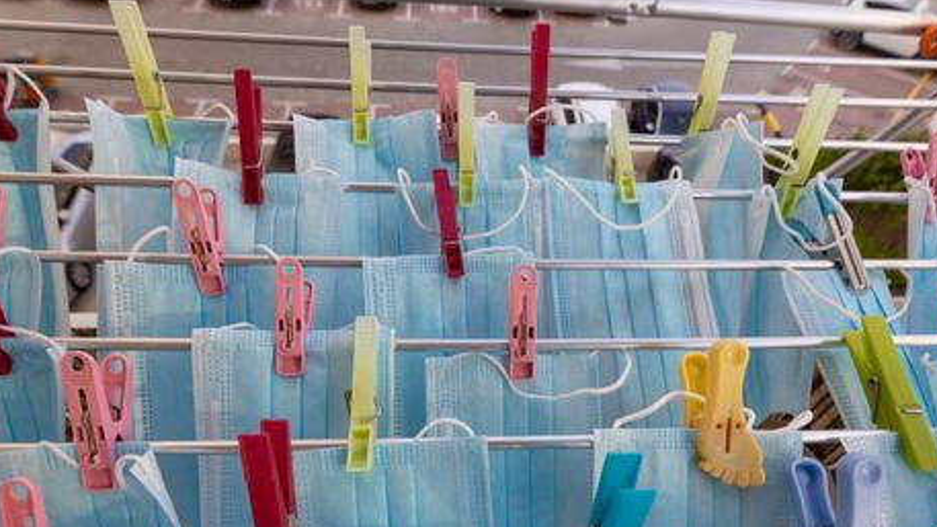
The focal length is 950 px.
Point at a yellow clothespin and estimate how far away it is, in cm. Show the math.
Position in the image: (363, 396)
Edge pixels: (359, 470), (368, 316)
Span in the image = √((368 - 359)² + (470 - 316)²) = 154 px
Actual span ≈ 7.0 cm
Distance from the camera = focal length · actual span / span in the image = 950 · 7.0 / 154 = 43.2 cm
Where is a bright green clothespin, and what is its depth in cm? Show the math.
Position in the image: (892, 392)
Edge pixels: (864, 316), (929, 470)
Span in the image = √((929 - 864)² + (470 - 316)²) = 167 px
Actual span ≈ 8.0 cm
Distance from the camera = focal length · actual span / span in the image = 950 · 8.0 / 167 = 45.5 cm
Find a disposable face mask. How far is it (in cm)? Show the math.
Position in the image: (148, 160)
Edge pixels: (97, 245), (181, 119)
Span in the image = √((181 - 97)² + (245 - 119)²) = 151 px
Actual span ≈ 9.1 cm
Distance from the camera = focal length · actual span / span in the image = 950 · 9.1 / 151 = 57.3 cm
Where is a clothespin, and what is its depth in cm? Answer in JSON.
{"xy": [275, 517], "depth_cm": 34.3}
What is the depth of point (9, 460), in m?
0.398
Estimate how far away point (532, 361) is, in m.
0.480
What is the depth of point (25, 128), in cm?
56.3
